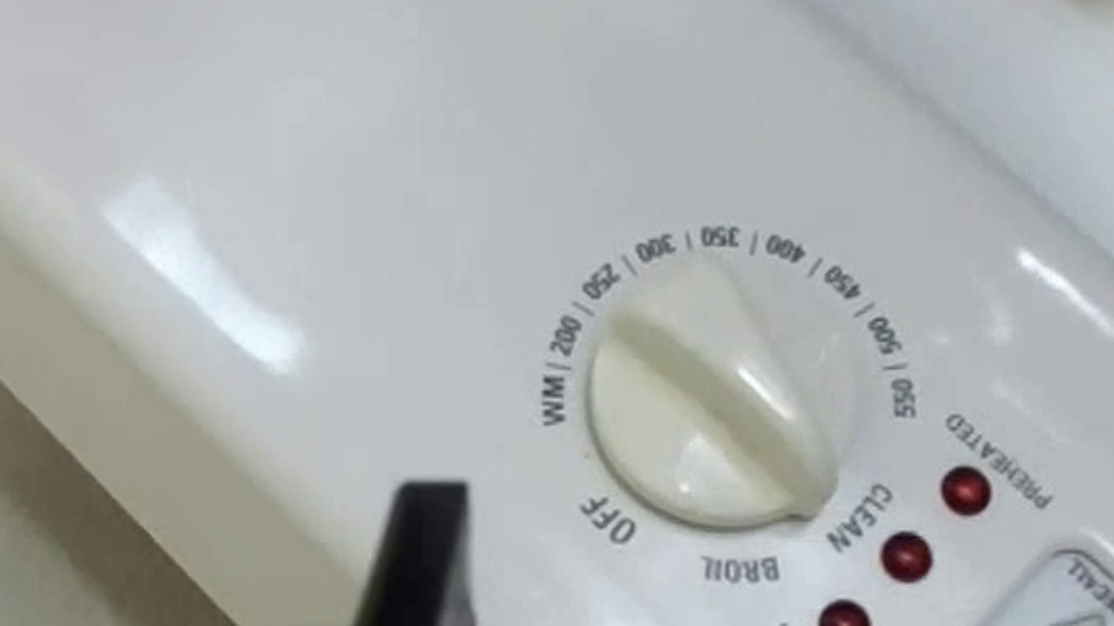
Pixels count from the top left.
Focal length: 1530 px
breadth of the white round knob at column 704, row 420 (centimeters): 3.8
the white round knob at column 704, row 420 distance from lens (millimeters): 282
